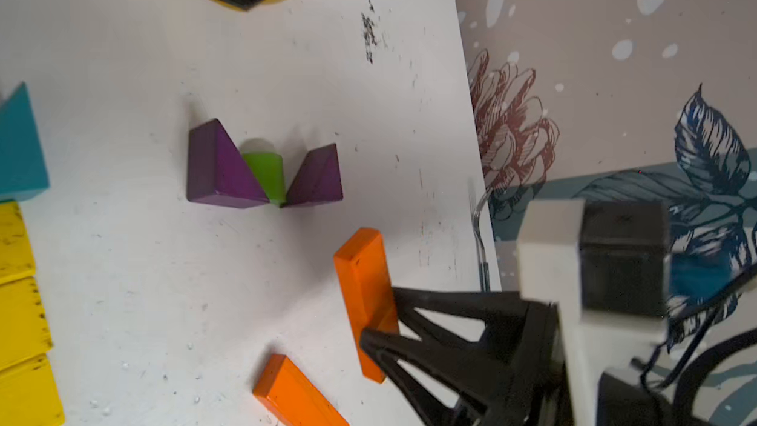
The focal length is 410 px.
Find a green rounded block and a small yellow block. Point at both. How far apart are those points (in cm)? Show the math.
Green rounded block: pixel (263, 162), depth ~ 27.0 cm
Small yellow block: pixel (13, 414), depth ~ 15.7 cm
Gap across the image ~ 13.4 cm
Depth gap = 27.0 - 15.7 = 11.3 cm
Total distance = sqrt(gap across the image**2 + depth gap**2) = sqrt(13.4**2 + 11.3**2) = 17.5 cm
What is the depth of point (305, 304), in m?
0.308
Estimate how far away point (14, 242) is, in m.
0.163
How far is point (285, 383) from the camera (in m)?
0.267
